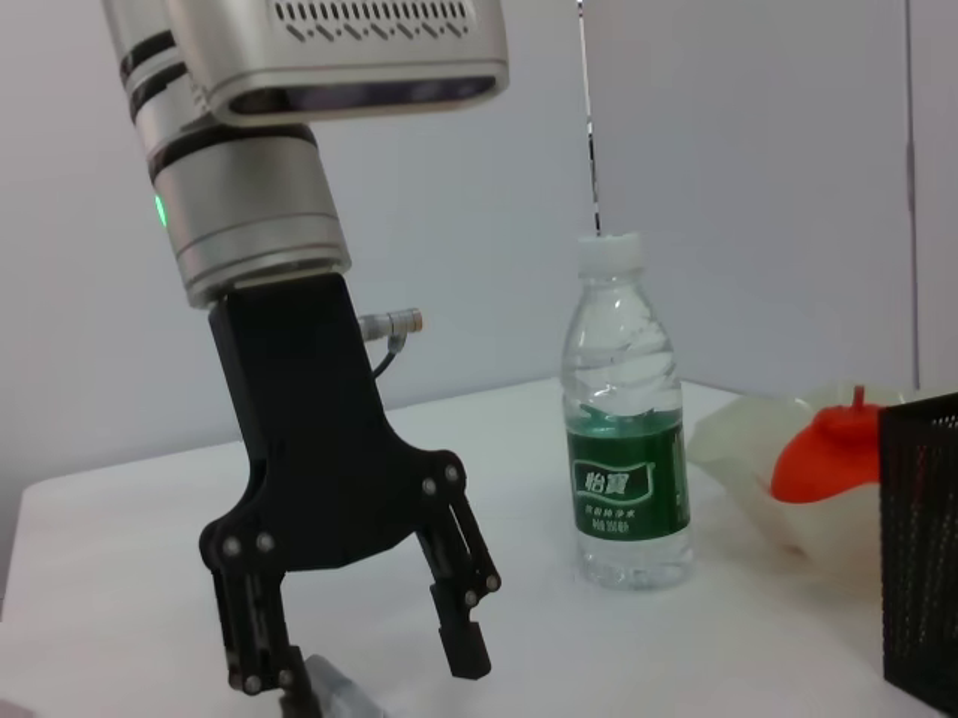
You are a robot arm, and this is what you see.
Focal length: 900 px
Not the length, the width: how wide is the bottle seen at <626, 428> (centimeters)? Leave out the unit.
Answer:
5.7
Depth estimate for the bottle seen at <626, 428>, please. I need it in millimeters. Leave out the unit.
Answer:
434
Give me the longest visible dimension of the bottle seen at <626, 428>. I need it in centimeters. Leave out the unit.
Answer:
17.4
